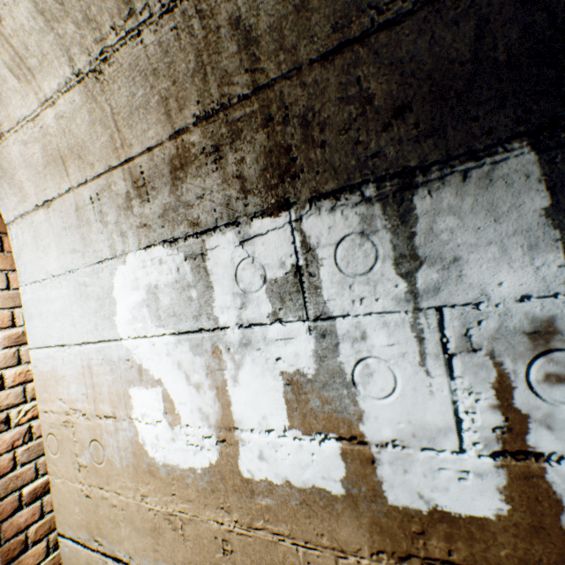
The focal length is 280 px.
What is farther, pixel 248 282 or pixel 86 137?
pixel 86 137

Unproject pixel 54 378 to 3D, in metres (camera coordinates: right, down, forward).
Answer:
(-1.14, 0.48, 1.41)

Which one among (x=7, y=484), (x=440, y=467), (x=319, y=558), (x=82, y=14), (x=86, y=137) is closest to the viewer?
(x=440, y=467)

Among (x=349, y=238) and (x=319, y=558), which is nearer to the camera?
(x=349, y=238)

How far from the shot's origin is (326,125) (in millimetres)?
744

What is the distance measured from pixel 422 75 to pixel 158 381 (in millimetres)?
1247

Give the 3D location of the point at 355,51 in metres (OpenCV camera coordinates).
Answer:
(0.18, -0.57, 0.69)

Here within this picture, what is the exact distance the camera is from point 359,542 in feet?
2.55

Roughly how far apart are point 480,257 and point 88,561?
211 centimetres

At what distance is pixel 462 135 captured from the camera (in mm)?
622

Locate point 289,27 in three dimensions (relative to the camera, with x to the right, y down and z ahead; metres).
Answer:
(0.02, -0.67, 0.74)

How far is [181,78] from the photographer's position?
893 mm

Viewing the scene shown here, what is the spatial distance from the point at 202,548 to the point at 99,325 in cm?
96

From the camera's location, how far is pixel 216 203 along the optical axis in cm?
92

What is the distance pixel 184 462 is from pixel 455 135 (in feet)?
4.31

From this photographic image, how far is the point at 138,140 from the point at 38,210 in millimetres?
746

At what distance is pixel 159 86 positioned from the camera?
0.93 m

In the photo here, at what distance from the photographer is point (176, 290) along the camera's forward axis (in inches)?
40.1

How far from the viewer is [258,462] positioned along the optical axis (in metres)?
0.91

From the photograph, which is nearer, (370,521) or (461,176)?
(461,176)

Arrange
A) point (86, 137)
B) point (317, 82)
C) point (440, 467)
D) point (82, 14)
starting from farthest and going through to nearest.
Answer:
point (86, 137)
point (82, 14)
point (317, 82)
point (440, 467)

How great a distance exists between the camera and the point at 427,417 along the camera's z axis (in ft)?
2.25

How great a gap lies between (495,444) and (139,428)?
3.95 feet
